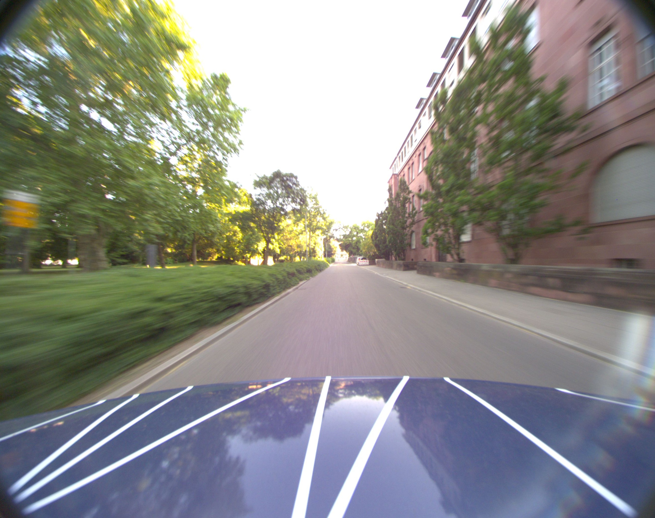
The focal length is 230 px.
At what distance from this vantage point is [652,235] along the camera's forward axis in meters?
6.95

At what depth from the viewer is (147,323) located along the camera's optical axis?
370 centimetres

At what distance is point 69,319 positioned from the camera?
3017mm

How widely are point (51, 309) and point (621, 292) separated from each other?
11.1m

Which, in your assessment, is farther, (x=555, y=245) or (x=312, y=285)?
(x=312, y=285)

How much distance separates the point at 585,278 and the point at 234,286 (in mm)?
9612

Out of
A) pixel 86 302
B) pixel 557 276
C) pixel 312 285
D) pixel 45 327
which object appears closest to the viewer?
pixel 45 327

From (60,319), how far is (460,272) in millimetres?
14290

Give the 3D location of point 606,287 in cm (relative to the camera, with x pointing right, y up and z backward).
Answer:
(682, -63, -565)

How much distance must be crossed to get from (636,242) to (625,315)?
416cm

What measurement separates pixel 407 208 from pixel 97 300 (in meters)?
29.0

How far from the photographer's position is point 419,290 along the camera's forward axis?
37.8 ft

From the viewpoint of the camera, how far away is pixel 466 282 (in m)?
11.9

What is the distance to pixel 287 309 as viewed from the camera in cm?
818

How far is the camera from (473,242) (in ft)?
53.9

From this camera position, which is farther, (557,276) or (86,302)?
(557,276)

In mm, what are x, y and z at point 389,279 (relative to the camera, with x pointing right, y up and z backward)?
(4851, -1437, -18444)

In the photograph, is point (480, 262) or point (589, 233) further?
point (480, 262)

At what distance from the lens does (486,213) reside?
10443 millimetres

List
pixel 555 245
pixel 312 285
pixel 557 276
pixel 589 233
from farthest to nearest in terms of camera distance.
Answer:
pixel 312 285, pixel 555 245, pixel 589 233, pixel 557 276

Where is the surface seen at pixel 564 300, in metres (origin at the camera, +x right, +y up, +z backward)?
(6.87, -1.14, -6.71)

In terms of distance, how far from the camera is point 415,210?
2696 centimetres

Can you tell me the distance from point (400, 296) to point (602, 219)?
25.6ft
